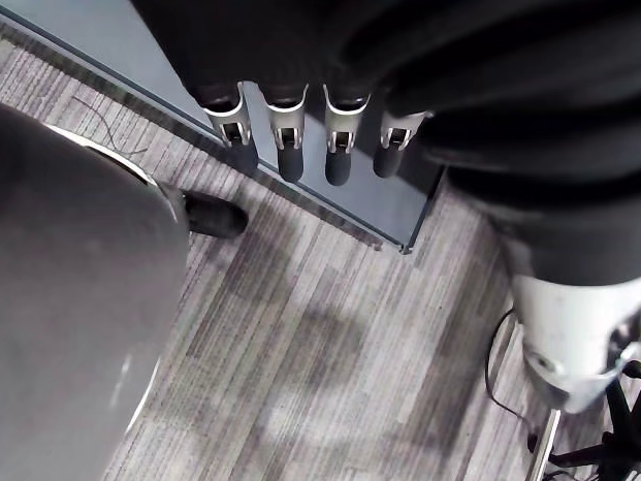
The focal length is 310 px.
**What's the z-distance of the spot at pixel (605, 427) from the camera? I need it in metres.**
Approximately 1.027 m.

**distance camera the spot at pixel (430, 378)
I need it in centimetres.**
Somewhere near 76.4 cm.

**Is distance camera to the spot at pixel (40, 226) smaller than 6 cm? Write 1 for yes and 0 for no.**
0

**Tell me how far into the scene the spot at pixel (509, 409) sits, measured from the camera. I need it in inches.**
34.0 in.

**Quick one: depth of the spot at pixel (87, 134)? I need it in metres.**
The camera is 0.502 m from the spot at pixel (87, 134).

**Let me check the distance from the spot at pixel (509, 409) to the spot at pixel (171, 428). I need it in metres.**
Close to 0.868 m.

